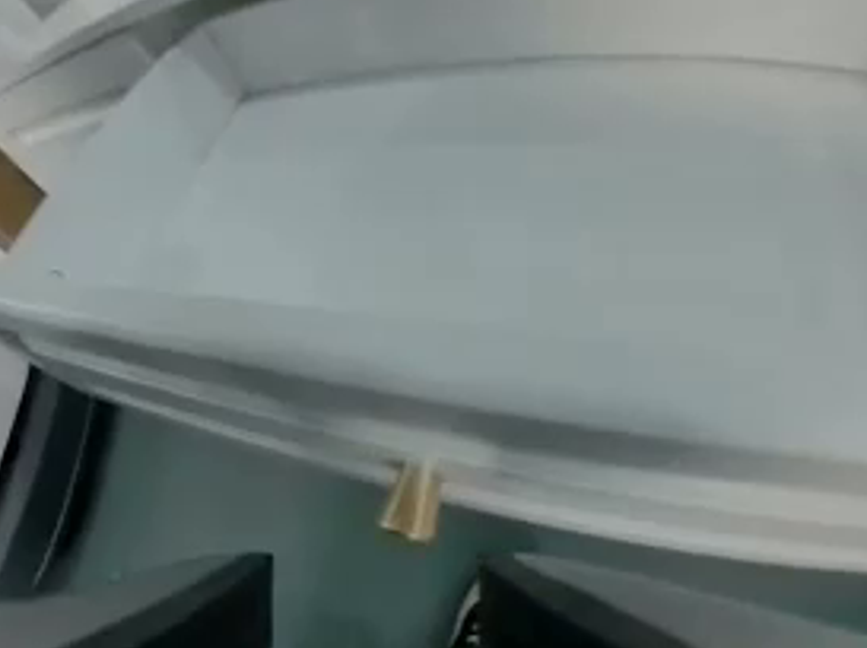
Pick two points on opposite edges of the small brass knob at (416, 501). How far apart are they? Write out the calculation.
True span: about 2.6 cm
Opposite edges: (403, 538), (431, 464)
Span in pixels = sqrt((431 - 403)^2 + (538 - 464)^2) = 79 px
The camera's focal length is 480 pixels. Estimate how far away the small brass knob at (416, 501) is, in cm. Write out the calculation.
Distance from the camera = focal length * true span / span in pixels = 480 * 2.6 / 79 = 15.8 cm
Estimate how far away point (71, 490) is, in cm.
104.4
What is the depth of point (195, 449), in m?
1.02
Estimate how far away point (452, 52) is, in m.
0.33
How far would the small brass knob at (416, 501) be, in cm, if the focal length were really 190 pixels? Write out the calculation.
Distance from the camera = focal length * true span / span in pixels = 190 * 2.6 / 79 = 6.3 cm
